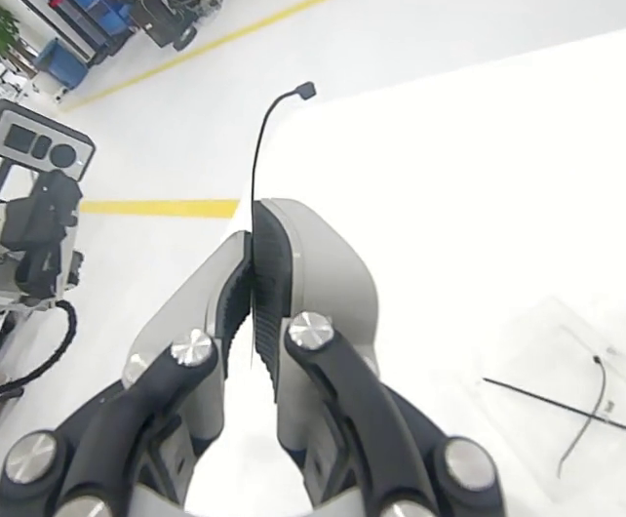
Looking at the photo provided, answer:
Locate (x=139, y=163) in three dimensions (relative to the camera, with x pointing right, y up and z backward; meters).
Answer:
(-1.146, 0.629, -2.671)

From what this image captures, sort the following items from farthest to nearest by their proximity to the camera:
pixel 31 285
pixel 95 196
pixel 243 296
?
pixel 95 196
pixel 31 285
pixel 243 296

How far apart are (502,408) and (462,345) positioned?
56 millimetres

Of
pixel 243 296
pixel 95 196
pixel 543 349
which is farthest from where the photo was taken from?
pixel 95 196

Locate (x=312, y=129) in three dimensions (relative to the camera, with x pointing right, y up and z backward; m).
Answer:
(-0.006, 0.210, -0.690)

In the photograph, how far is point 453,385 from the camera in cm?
39.1

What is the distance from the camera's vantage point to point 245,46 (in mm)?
2701

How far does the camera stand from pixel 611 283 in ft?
1.23

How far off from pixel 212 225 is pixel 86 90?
148.90 inches

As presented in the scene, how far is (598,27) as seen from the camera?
135.7 centimetres

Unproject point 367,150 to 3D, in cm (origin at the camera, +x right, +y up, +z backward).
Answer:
(6.7, 14.8, -59.4)

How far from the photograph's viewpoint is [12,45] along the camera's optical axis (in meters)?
4.30

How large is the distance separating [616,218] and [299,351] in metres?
0.41

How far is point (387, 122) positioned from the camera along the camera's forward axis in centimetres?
60.2

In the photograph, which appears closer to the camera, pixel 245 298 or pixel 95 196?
pixel 245 298

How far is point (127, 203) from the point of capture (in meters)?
2.47

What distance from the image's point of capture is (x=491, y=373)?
38.2 centimetres

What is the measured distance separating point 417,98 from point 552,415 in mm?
411

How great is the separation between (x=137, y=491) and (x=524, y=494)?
34.2 centimetres

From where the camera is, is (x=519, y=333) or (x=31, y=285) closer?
(x=31, y=285)

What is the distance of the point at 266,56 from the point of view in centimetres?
246.9

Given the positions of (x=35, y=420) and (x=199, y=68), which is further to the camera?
(x=199, y=68)

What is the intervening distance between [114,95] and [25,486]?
4.47m
